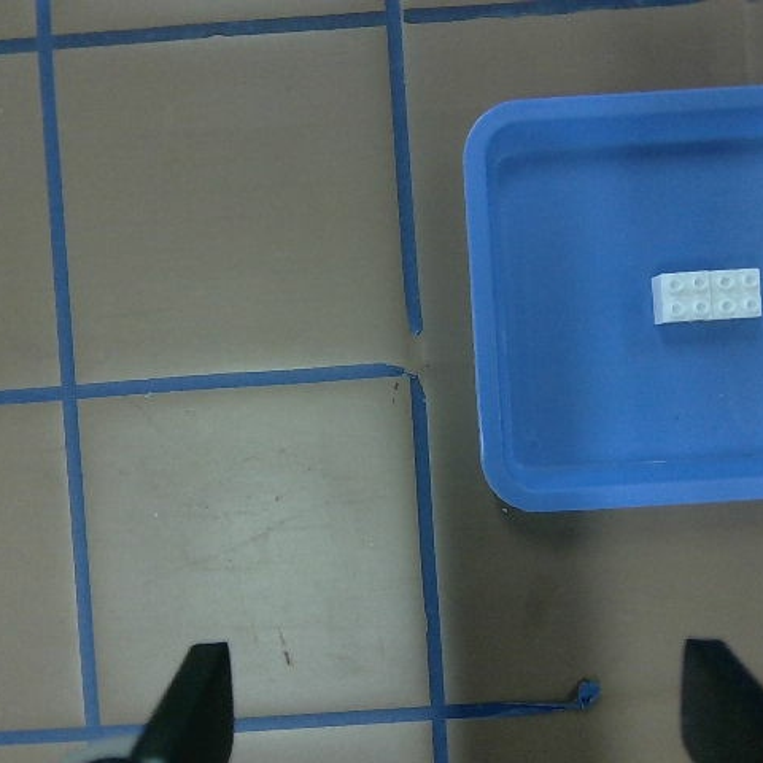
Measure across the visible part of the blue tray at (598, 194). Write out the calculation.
Real size: about 26.5 cm
Opposite edges: (683, 91), (707, 500)
Size in pixels = sqrt((707 - 683)^2 + (500 - 91)^2) = 410 px
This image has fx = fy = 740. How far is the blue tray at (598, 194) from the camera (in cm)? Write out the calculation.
Depth = focal length * real size / size in pixels = 740 * 26.5 / 410 = 47.8 cm
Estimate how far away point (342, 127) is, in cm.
51.0
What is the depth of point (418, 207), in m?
0.510
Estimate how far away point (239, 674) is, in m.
0.516
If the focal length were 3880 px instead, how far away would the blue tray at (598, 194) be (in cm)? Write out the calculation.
Depth = focal length * real size / size in pixels = 3880 * 26.5 / 410 = 250.8 cm
